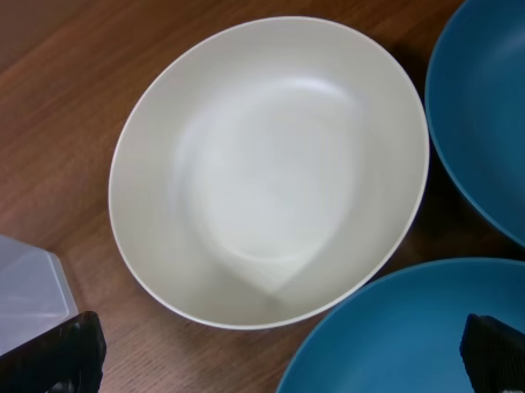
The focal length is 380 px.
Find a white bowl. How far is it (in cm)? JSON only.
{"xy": [271, 156], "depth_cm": 27.7}
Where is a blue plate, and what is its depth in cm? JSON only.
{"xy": [379, 355], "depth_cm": 20.6}
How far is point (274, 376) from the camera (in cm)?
22.8
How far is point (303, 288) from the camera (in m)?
0.23
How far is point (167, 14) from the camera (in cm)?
36.3
